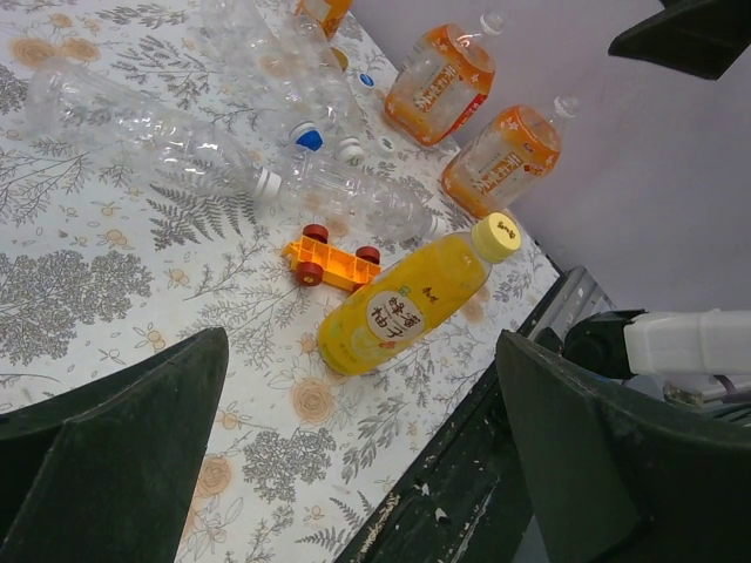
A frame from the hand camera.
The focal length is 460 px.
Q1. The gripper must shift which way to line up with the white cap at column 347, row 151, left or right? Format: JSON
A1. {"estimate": "left"}

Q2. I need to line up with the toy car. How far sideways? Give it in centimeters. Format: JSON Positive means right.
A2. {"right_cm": -5.0}

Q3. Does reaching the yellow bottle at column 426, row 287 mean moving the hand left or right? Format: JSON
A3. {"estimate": "right"}

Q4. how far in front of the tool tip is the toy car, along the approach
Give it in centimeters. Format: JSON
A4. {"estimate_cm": 23.9}

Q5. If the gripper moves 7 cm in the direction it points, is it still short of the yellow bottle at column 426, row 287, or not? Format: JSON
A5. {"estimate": true}

